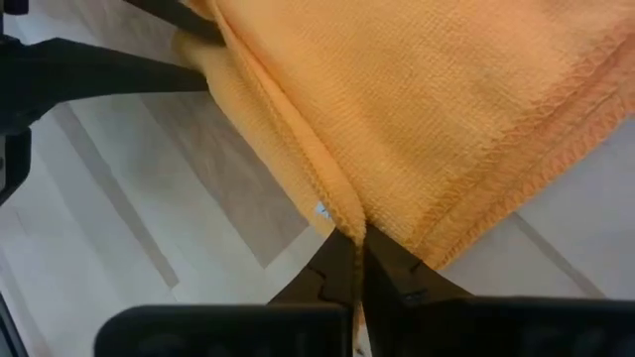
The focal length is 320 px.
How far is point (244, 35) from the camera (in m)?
0.131
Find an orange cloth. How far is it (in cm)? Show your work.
Location: (415, 107)
Endpoints: (241, 133), (608, 133)
Apparent span = 608 - 241 = 367 px
Real span ≈ 12.3 cm
Depth = focal length * real span / apparent span = 320 * 12.3 / 367 = 10.7 cm
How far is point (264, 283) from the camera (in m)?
0.145
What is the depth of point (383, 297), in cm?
7.0
